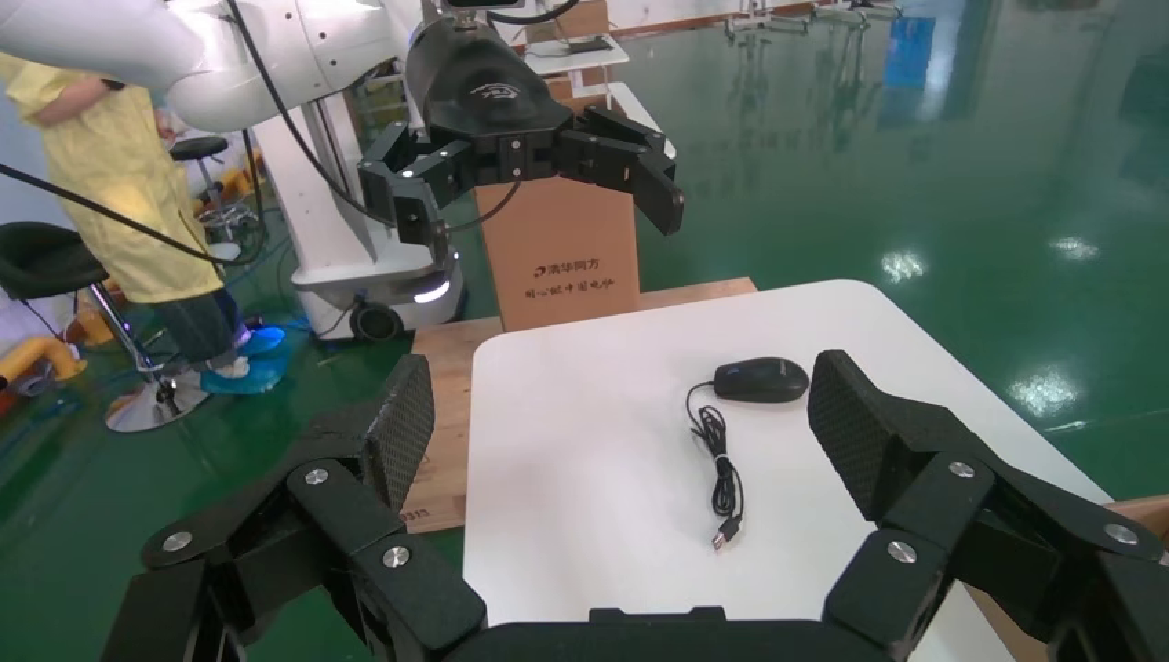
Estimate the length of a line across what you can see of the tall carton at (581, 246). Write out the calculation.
Actual size ≈ 38.3 cm
Edges: (488, 262), (636, 237)
Size in the image = √((636 - 488)² + (262 - 237)²) = 150 px
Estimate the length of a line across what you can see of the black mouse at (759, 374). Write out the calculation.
Actual size ≈ 5.2 cm
Edges: (759, 357), (759, 403)
Size in the image = 403 - 357 = 46 px
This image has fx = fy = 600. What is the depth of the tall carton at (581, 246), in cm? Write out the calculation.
Distance = focal length · actual size / size in the image = 600 · 38.3 / 150 = 153.2 cm
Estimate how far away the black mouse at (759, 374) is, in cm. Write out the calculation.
Distance = focal length · actual size / size in the image = 600 · 5.2 / 46 = 67.8 cm
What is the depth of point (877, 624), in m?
0.069
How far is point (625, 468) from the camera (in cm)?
61.5
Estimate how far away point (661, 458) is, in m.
0.621
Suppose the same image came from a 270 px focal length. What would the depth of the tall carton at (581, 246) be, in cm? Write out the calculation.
Distance = focal length · actual size / size in the image = 270 · 38.3 / 150 = 68.9 cm
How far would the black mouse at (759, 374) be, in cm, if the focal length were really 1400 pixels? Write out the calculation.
Distance = focal length · actual size / size in the image = 1400 · 5.2 / 46 = 158.3 cm
